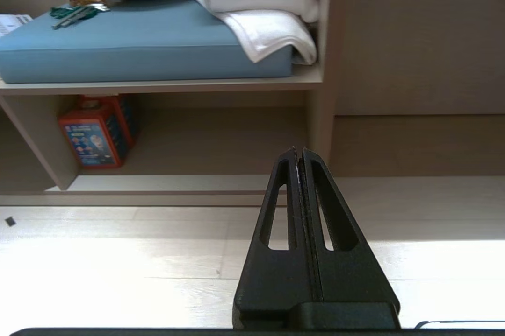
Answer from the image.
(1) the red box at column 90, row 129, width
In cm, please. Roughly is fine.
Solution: 16 centimetres.
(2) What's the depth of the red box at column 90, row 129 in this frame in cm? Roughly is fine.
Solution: 92 centimetres.
